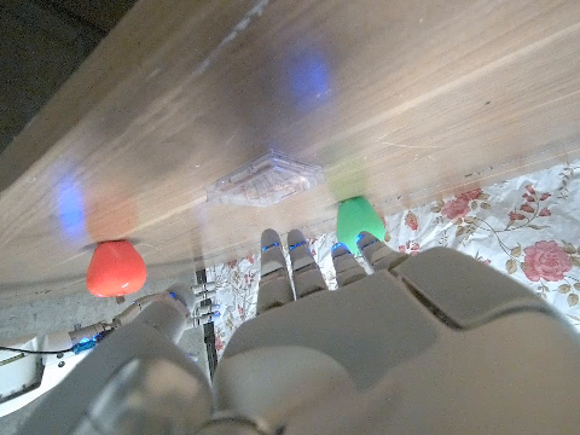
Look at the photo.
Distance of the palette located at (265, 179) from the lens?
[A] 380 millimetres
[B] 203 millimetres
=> B
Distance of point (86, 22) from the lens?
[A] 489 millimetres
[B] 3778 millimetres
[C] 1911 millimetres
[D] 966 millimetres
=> D
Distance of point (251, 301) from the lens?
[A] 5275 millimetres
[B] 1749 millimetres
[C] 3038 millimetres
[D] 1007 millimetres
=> D
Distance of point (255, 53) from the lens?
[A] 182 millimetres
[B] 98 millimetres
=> B
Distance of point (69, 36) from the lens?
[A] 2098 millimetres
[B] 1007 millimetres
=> B
